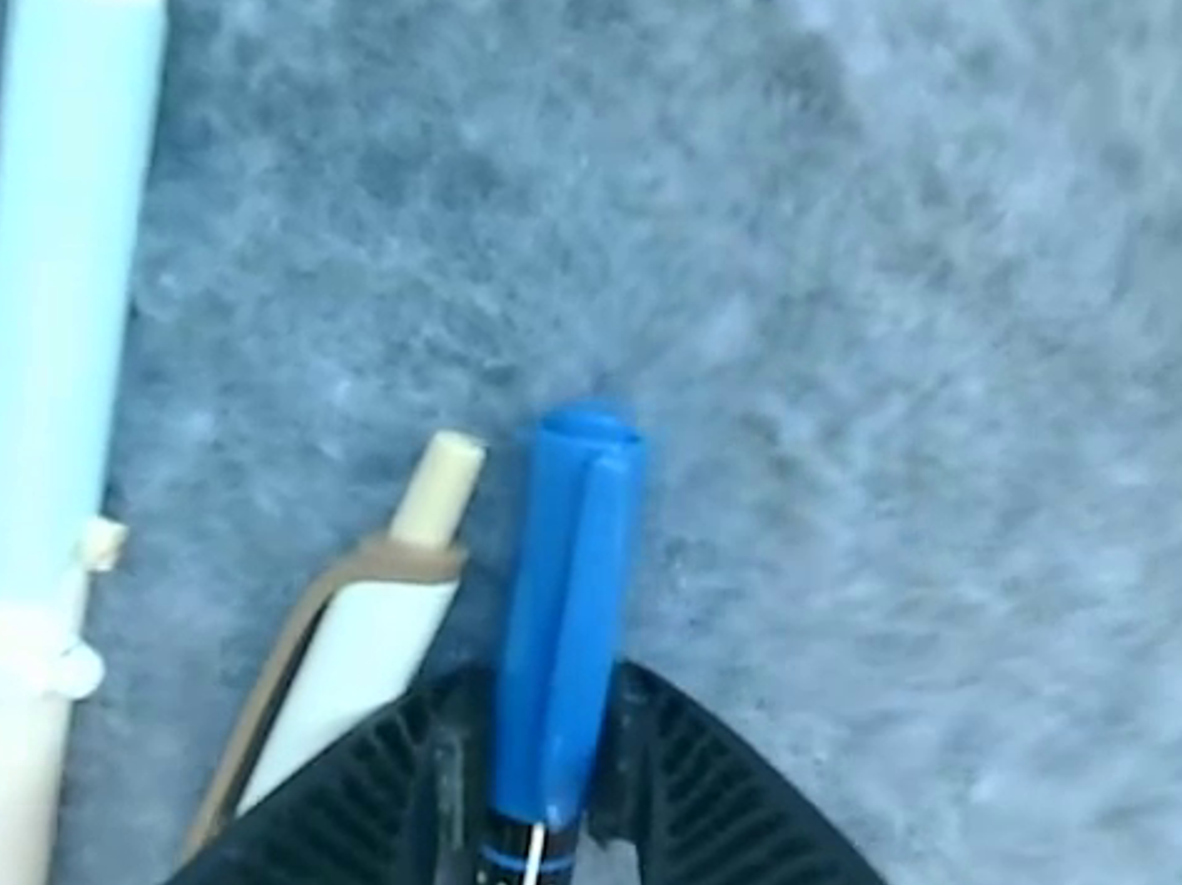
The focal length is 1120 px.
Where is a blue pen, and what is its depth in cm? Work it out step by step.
Position in the image: (584, 492)
Endpoints: (493, 740), (594, 755)
Span in the image = √((594 − 493)² + (755 − 740)²) = 102 px
True span ≈ 1.0 cm
Depth = focal length × true span / span in the image = 1120 × 1.0 / 102 = 11.0 cm
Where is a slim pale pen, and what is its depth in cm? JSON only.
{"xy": [86, 38], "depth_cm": 9.7}
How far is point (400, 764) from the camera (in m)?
0.103
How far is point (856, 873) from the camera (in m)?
0.091
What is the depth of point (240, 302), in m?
0.110
